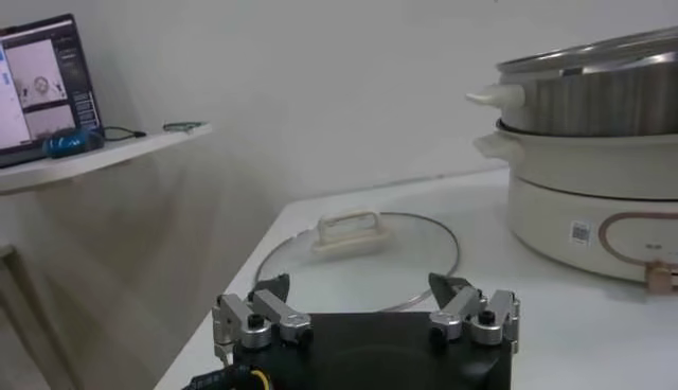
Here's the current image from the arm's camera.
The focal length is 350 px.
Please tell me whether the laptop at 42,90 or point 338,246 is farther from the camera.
It would be the laptop at 42,90.

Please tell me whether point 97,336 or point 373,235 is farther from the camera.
It would be point 97,336.

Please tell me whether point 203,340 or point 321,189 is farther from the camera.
It would be point 321,189.

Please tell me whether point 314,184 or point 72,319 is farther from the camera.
It would be point 72,319.

